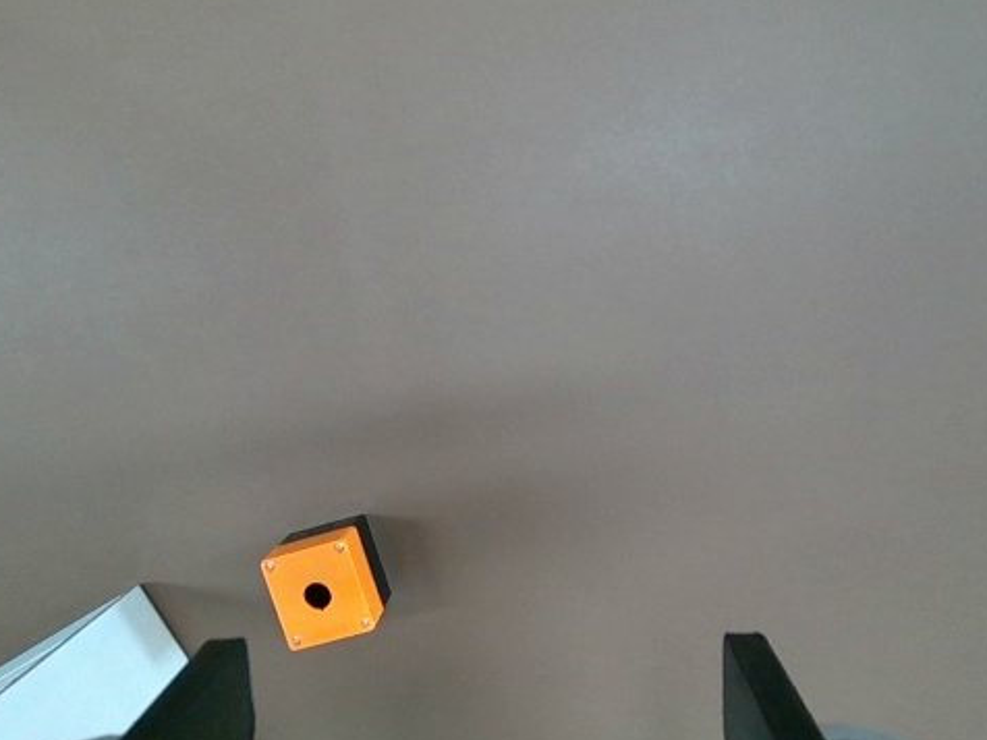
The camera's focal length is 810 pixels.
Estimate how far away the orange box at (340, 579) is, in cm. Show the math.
True size ≈ 8.6 cm
Edge pixels: (273, 600), (379, 567)
Apparent size = √((379 - 273)² + (600 - 567)²) = 111 px
Distance from the camera = focal length × true size / apparent size = 810 × 8.6 / 111 = 62.8 cm
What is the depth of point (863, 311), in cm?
64.3
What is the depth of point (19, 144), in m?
0.651
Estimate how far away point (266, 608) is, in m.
0.696
